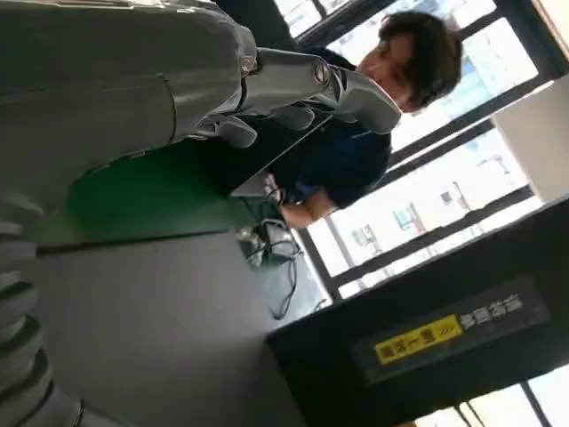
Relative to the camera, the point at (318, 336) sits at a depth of 41.8 centimeters.
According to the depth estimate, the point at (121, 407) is 25.4 centimeters from the camera.
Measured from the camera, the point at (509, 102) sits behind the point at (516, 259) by 201.0 centimeters.
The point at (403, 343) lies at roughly 38.5 centimeters from the camera.
